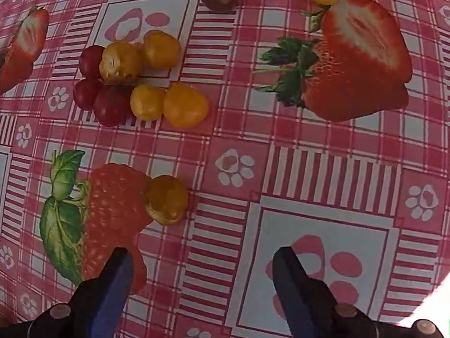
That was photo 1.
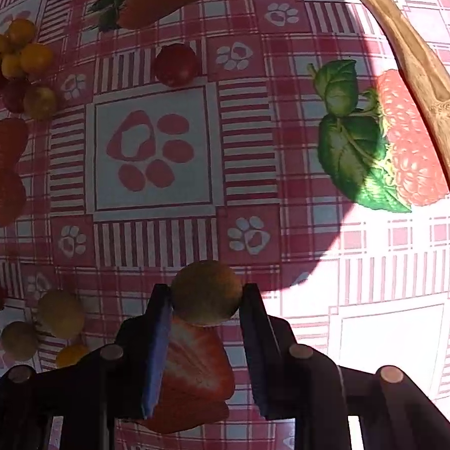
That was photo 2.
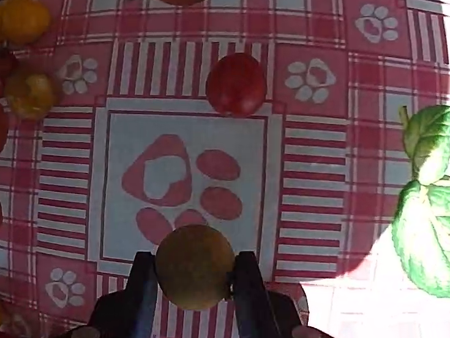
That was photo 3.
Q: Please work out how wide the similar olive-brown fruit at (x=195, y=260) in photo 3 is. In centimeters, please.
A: Approx. 2.4 cm
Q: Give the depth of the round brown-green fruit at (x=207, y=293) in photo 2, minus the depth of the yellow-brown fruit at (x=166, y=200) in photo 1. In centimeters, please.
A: -2.3 cm
